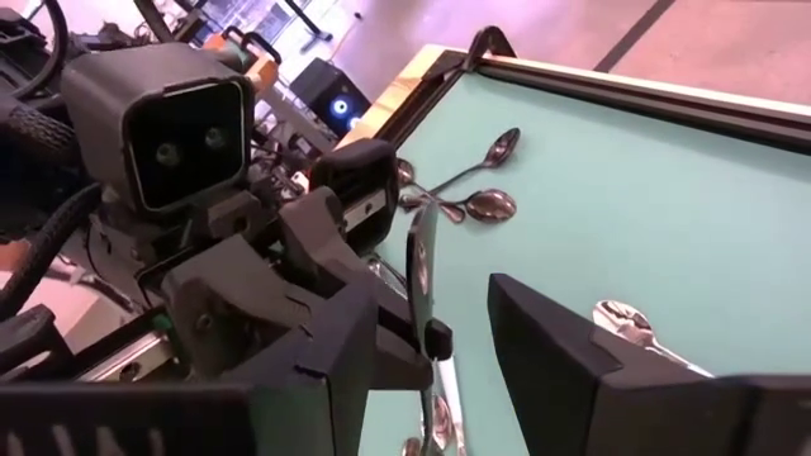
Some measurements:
Do I correct left or right to get aligned with the dark-handled spoon seen at (458, 214)?
A) right B) left
A
Give the along-axis distance from the fingertip plane to the dark-handled spoon seen at (458, 214).
A) 0.16 m B) 0.35 m C) 1.57 m D) 0.74 m
B
